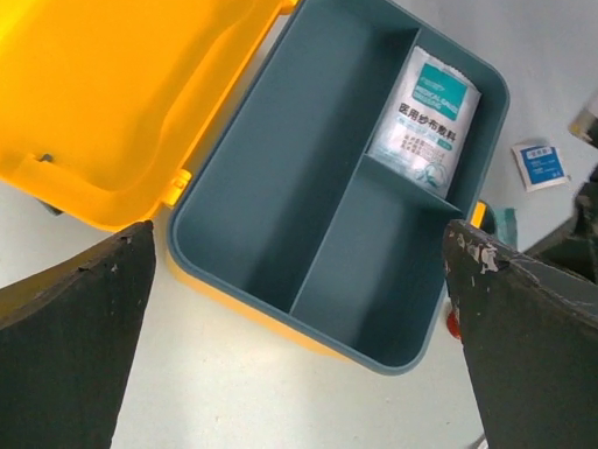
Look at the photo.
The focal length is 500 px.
How far ahead of the fingertips, in the direction they point, is the dark teal tray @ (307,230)? [millimetres] -> 83 mm.
Tell me the sideways offset of the dark teal tray relative to the end effector. [millimetres] -> Right: 5 mm.
